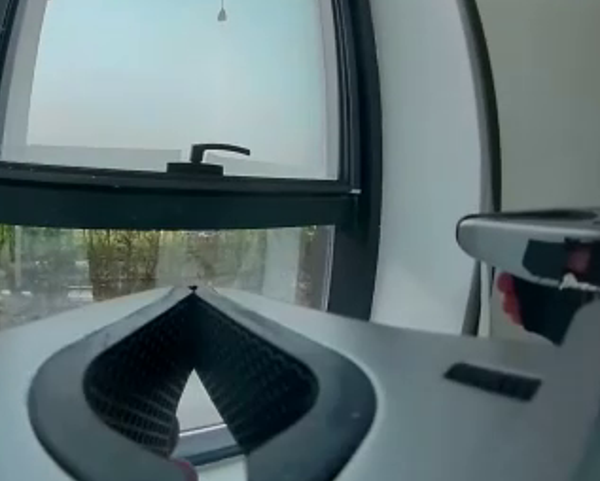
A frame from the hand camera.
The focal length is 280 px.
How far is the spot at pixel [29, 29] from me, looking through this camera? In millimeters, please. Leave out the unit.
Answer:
261
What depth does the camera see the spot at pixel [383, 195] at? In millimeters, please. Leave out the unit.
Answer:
764
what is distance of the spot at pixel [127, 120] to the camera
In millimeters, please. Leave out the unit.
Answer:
435
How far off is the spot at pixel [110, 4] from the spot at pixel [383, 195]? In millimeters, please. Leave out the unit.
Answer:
785
